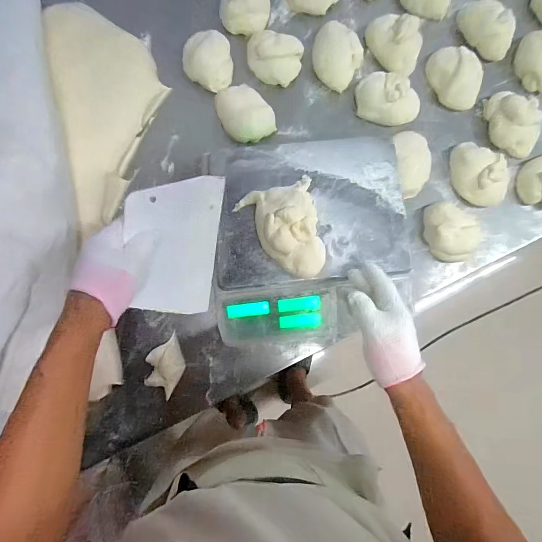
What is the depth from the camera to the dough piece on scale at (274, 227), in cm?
50.8
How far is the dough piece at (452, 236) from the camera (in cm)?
62.9
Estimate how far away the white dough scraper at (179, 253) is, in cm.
42.6
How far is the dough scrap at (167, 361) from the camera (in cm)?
60.0
